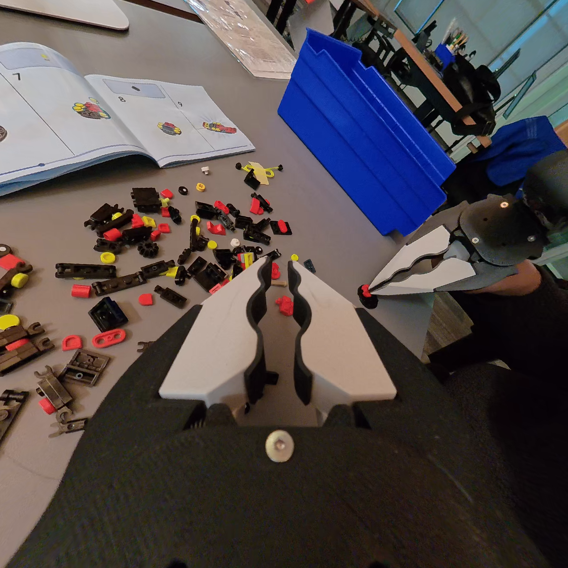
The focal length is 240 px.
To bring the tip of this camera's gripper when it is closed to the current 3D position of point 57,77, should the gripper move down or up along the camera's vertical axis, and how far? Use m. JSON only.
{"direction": "up", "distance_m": 0.136}

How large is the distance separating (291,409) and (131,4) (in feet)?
1.66

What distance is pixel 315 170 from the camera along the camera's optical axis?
37.0cm

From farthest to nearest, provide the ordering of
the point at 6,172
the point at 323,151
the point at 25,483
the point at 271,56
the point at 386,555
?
the point at 271,56, the point at 323,151, the point at 6,172, the point at 25,483, the point at 386,555

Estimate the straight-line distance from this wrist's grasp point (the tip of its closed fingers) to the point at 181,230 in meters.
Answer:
0.10

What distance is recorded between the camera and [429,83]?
1283mm

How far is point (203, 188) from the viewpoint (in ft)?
0.75

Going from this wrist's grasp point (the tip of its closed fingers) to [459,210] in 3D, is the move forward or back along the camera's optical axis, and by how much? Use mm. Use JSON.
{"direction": "forward", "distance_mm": 102}

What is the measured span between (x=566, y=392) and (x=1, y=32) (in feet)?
2.02

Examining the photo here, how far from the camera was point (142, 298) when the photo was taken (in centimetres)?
15.9

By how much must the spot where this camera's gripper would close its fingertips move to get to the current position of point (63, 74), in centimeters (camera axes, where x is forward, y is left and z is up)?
(2.5, 16.5, 14.2)

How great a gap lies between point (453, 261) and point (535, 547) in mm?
222

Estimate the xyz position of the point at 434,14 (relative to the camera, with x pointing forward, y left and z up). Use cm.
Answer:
(477.5, -302.0, 539.8)

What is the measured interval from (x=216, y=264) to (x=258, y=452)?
16.7 centimetres

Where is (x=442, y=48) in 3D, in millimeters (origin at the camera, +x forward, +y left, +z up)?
(1730, -1150, 1713)

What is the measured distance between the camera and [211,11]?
41.5 cm

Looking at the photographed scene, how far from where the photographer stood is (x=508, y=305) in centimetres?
31.8

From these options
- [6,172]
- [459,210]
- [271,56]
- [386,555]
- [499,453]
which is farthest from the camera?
[271,56]

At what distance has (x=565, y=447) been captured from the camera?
0.19m

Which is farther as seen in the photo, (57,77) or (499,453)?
(499,453)

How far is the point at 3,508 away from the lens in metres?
0.10

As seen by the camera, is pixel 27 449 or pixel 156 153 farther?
pixel 156 153

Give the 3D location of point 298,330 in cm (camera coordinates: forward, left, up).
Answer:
(22.0, -1.3, -4.3)

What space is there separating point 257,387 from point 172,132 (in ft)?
0.88

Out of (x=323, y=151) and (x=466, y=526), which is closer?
(x=466, y=526)

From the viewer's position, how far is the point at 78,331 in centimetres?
13.7

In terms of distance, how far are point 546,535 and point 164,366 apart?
0.28 metres
